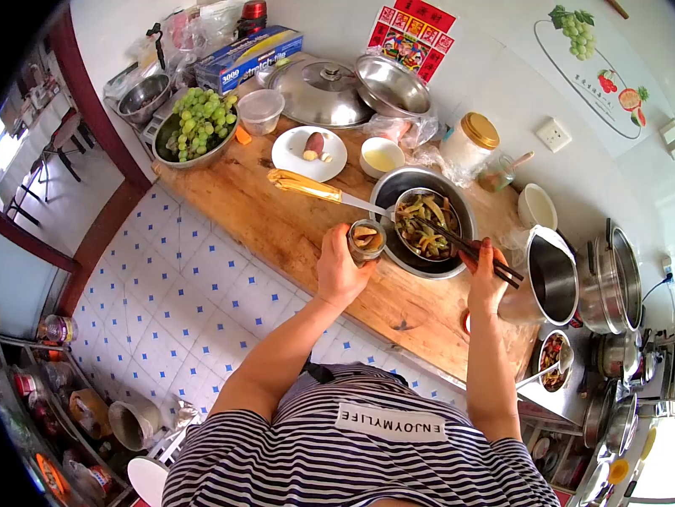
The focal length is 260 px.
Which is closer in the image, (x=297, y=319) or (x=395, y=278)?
(x=297, y=319)

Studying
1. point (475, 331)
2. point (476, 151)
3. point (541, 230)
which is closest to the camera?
point (475, 331)

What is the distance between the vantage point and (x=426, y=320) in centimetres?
52.4

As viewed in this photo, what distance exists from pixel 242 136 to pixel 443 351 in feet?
2.293

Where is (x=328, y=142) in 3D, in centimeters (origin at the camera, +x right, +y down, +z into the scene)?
(-2.7, -27.4, 60.3)

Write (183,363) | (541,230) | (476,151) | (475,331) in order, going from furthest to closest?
(183,363), (476,151), (541,230), (475,331)

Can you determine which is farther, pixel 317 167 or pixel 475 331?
pixel 317 167

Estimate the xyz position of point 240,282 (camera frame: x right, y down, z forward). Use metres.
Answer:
(-0.524, 0.152, 1.322)

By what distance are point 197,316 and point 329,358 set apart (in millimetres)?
754

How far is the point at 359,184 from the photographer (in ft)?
1.939

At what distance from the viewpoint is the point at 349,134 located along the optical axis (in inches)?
24.68

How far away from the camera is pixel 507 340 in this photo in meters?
0.550

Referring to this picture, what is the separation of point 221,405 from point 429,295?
45.9 centimetres

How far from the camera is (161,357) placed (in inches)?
44.76

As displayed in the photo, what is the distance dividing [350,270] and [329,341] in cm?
98.8

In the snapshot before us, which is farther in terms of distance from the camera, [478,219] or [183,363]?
[183,363]

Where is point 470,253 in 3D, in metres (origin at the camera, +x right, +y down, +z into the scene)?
(0.227, -0.002, 0.402)

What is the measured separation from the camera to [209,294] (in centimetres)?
127.4

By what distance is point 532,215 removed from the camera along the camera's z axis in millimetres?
590

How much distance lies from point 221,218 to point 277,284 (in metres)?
0.874

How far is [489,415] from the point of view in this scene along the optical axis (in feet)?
0.901

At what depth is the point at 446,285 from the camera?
0.551m

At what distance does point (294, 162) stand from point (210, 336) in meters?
1.085
